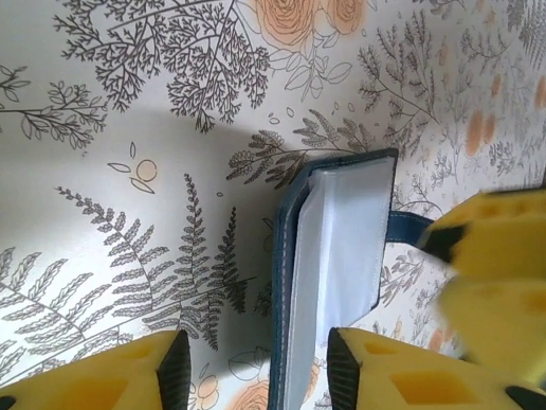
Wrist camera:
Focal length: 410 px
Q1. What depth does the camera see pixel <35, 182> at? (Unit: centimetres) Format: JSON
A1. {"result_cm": 10.7}

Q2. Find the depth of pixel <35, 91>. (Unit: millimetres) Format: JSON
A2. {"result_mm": 102}

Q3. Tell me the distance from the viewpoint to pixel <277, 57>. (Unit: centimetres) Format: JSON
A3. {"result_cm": 16.4}

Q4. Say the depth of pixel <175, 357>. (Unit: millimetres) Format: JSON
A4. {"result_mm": 79}

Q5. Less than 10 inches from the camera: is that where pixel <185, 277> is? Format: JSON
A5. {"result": true}

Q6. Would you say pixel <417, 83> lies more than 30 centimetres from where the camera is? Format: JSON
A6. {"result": false}

